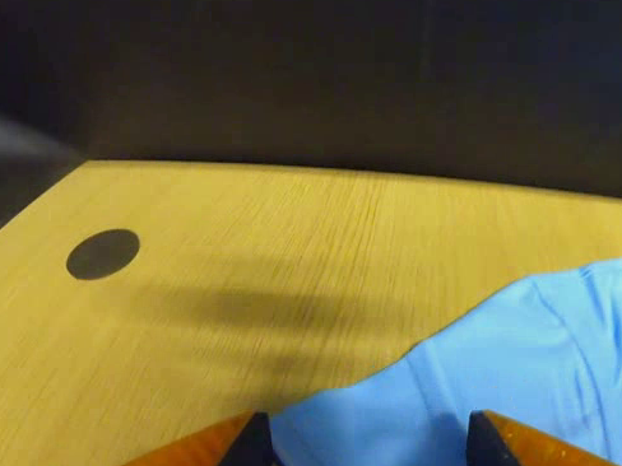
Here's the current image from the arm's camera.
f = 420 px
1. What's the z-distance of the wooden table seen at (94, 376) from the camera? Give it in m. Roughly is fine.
0.15 m from the camera.
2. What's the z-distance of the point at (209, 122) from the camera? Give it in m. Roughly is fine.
0.26 m from the camera.
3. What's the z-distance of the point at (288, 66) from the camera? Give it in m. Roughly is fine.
0.22 m from the camera.
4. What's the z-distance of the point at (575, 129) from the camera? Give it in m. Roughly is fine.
0.20 m from the camera.
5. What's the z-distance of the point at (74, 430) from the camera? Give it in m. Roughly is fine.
0.13 m from the camera.
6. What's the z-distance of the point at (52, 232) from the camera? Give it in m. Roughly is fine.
0.24 m from the camera.
